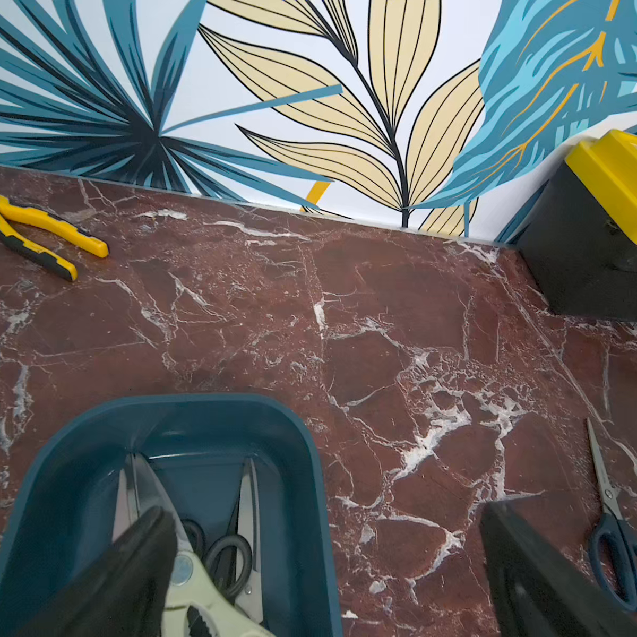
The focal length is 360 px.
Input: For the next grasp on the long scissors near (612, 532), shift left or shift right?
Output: right
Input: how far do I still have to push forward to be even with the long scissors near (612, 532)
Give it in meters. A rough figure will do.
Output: 0.14
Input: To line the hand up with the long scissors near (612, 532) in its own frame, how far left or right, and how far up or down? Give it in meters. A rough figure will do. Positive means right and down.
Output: [0.26, 0.22]
